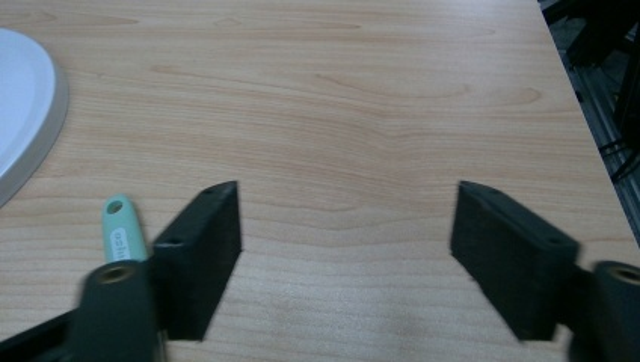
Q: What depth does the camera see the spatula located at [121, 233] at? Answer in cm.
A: about 15.2 centimeters
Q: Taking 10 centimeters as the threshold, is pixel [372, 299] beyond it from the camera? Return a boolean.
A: true
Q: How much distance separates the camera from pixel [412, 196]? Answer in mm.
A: about 165 millimeters
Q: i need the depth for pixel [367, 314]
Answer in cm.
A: about 13.6 centimeters
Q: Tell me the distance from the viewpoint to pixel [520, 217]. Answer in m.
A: about 0.075 meters
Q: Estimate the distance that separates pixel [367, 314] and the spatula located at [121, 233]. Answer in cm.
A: about 11.8 centimeters
